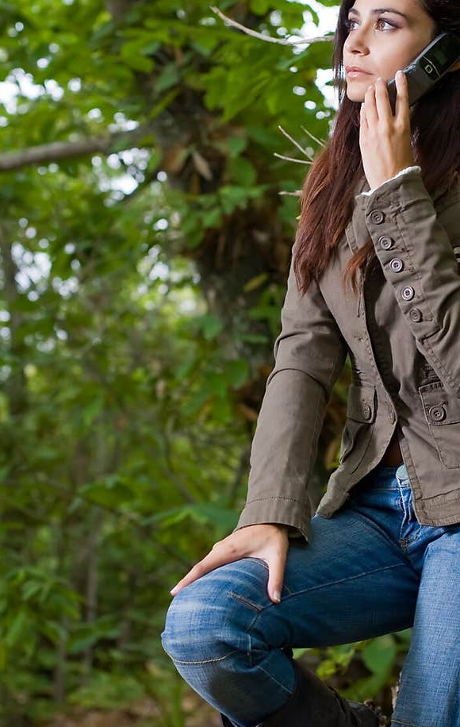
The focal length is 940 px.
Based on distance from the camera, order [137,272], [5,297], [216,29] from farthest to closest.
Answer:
[5,297] → [137,272] → [216,29]

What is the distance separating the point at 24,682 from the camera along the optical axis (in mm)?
7305

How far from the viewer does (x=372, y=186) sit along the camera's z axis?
1.98 m

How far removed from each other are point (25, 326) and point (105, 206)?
0.77m

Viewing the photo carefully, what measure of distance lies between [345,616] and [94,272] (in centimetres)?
340

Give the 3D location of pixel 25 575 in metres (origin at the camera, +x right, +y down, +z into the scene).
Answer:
(-0.89, 0.93, 4.13)

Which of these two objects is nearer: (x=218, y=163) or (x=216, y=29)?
(x=216, y=29)

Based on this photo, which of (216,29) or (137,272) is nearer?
(216,29)

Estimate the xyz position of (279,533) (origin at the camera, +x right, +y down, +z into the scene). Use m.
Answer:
(0.11, 0.38, 2.07)

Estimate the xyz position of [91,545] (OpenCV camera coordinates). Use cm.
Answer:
(-106, 140, 722)

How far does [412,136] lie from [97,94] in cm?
287

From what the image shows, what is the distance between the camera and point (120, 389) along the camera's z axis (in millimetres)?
4930

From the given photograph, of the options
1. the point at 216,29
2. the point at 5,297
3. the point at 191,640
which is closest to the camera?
the point at 191,640

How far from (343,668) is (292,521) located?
1402 mm

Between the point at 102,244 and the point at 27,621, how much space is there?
1939 millimetres

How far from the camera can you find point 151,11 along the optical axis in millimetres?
4257

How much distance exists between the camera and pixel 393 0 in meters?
2.12

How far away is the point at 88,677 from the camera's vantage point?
764 cm

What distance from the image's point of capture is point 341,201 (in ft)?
7.38

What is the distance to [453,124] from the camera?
83.4 inches

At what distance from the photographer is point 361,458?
220 centimetres

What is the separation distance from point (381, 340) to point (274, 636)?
2.29 feet

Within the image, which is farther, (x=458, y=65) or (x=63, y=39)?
(x=63, y=39)
